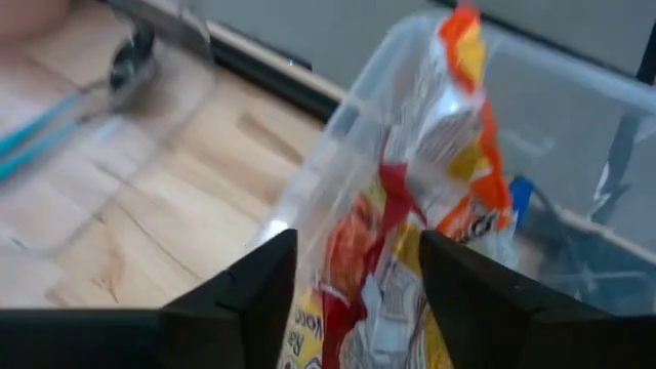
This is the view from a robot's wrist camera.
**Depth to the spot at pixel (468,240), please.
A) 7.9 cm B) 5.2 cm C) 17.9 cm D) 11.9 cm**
D)

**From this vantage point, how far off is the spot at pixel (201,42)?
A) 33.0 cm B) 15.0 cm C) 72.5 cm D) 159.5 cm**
A)

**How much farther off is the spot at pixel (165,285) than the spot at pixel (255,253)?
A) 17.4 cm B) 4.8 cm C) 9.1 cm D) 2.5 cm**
A)

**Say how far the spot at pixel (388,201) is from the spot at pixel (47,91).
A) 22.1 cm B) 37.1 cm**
B)

